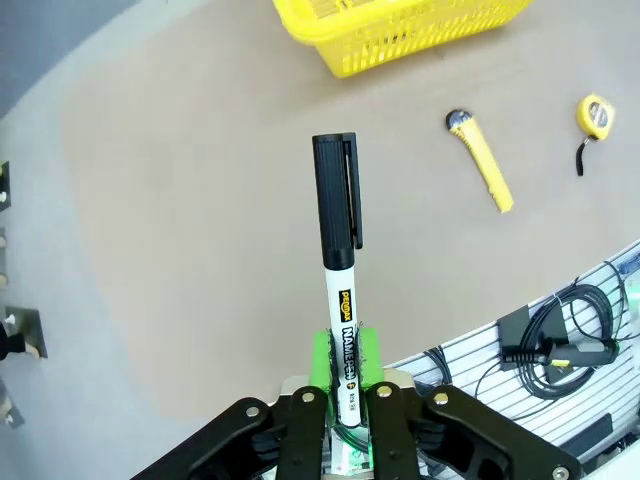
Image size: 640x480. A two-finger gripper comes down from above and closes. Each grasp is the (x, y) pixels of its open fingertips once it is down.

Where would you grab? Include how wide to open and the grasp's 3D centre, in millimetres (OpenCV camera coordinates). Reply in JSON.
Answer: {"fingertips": [[580, 92], [603, 145]], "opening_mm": 84, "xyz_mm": [399, -180, 394]}

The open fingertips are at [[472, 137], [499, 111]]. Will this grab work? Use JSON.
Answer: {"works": false, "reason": "finger_hits_object"}

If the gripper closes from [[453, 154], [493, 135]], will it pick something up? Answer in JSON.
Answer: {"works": true}

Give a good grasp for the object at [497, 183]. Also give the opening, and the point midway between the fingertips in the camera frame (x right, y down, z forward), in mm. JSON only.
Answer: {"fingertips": [[468, 167], [495, 149]], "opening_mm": 47, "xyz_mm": [212, -109, 425]}

